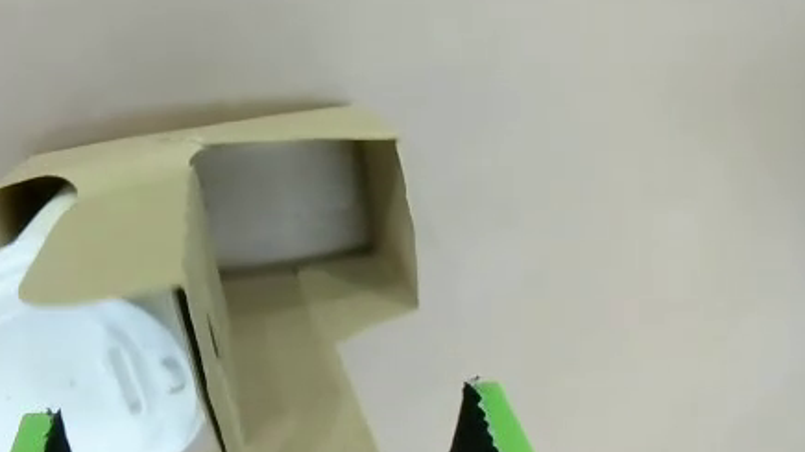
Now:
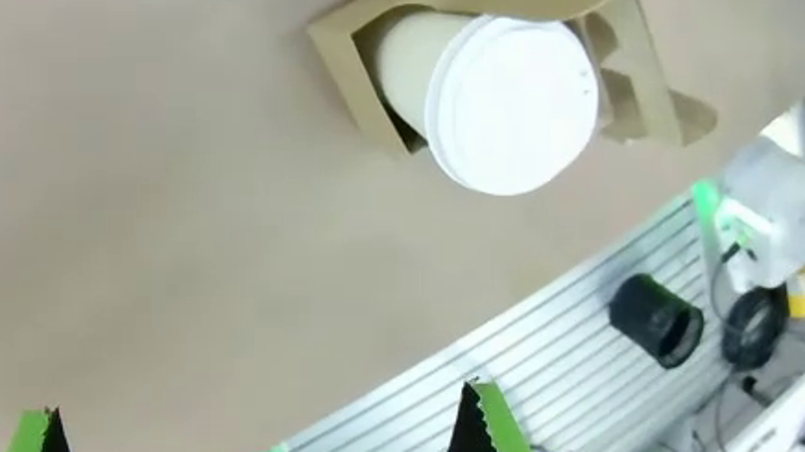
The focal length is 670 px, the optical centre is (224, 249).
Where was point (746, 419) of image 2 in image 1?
out of view
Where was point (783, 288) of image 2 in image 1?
out of view
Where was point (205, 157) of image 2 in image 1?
[376, 422]
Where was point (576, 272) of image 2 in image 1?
out of view
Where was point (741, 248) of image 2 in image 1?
out of view
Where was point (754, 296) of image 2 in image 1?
out of view
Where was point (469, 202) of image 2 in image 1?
out of view
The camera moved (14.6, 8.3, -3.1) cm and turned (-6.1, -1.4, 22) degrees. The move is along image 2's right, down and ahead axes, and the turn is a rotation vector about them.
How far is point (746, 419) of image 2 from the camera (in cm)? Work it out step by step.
In image 1: out of view, so can't triangulate
Estimated depth ≈ 80.5 cm
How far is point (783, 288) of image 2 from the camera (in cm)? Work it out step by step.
In image 1: out of view, so can't triangulate
Estimated depth ≈ 73.0 cm
